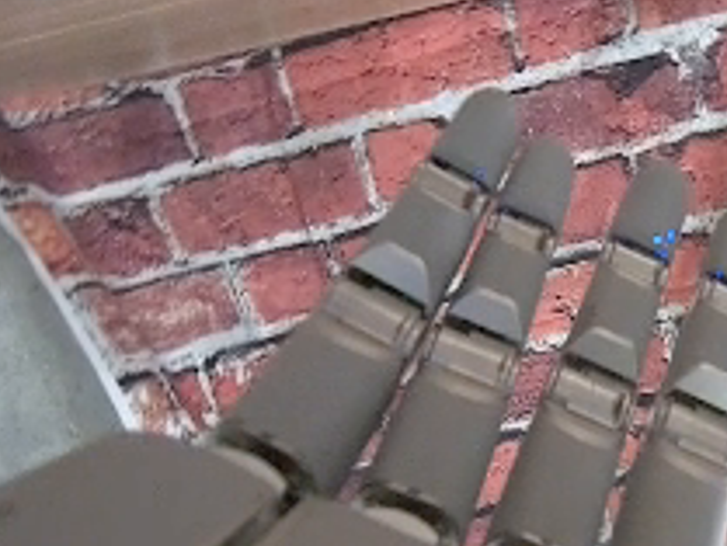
1. Depth to the surface at <196, 36>, please. Use a full sentence.
From the viewpoint of this photo, the surface at <196, 36> is 60.3 centimetres away.
2. What depth would a depth sensor at the camera report for the surface at <99, 12>? Use a full sentence.
The surface at <99, 12> lies at roughly 50.9 centimetres from the camera.
3. need distance the surface at <99, 12> to the surface at <231, 85>
Use a full sentence.
Taking depth into account, the surface at <99, 12> and the surface at <231, 85> are 22.0 centimetres apart.
4. What's the range from the camera to the surface at <231, 85>? Use a full sentence.
Relative to the camera, the surface at <231, 85> sits at a depth of 72.5 centimetres.
5. depth from camera for the surface at <193, 102>
Use a full sentence.
From where the picture was taken, the surface at <193, 102> is about 73.6 centimetres away.
6. How far is the surface at <238, 60> from me, looking through this camera? Use a full sentence.
From the viewpoint of this photo, the surface at <238, 60> is 72.4 centimetres away.
